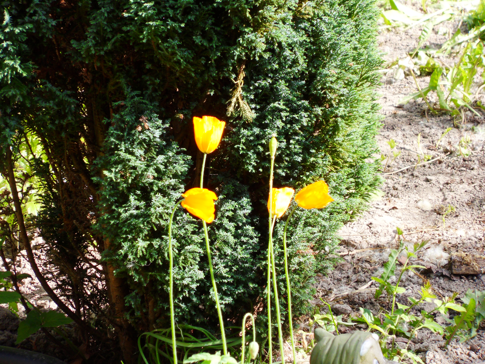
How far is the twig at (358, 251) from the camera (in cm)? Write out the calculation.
Endpoints: (339, 255), (384, 247)
Real size ≈ 5.8 cm
Size in pixels = √((384 - 339)² + (255 - 247)²) = 46 px
Focal length ≈ 3340 px
Distance = focal length · real size / size in pixels = 3340 · 5.8 / 46 = 421.1 cm
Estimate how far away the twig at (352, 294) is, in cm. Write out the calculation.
Endpoints: (333, 297), (377, 289)
Real size ≈ 5.6 cm
Size in pixels = √((377 - 333)² + (297 - 289)²) = 45 px
Distance = focal length · real size / size in pixels = 3340 · 5.6 / 45 = 415.6 cm
